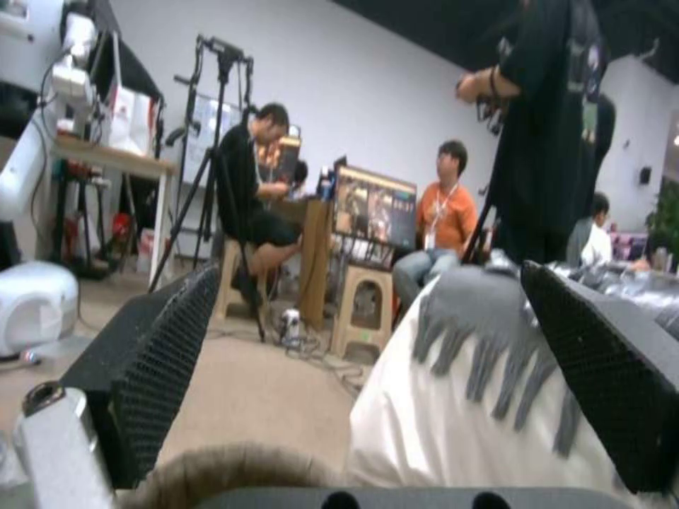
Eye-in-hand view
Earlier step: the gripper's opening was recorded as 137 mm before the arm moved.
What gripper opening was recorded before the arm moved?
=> 137 mm
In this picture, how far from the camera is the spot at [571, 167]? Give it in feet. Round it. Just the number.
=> 4
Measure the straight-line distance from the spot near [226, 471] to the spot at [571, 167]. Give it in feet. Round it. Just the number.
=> 4
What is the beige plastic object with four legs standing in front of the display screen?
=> A stool
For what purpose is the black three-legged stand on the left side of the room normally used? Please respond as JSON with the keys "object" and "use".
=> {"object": "tripod", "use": "supporting a camera or similar device steadily"}
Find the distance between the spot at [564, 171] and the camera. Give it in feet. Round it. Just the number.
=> 4
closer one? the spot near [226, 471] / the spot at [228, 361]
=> spot near [226, 471]
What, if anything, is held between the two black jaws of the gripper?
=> Nothing
